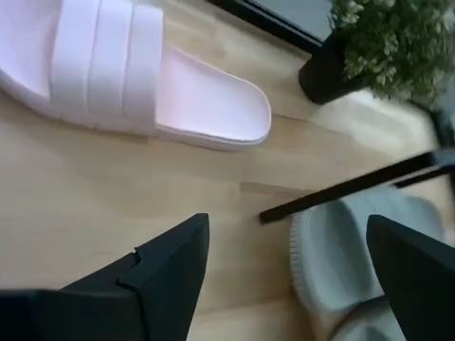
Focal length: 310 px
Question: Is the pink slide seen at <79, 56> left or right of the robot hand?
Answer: left

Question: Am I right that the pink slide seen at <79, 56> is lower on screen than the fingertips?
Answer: no

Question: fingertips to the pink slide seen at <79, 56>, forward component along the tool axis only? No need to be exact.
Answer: roughly 13 centimeters

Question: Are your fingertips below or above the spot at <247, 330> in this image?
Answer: above

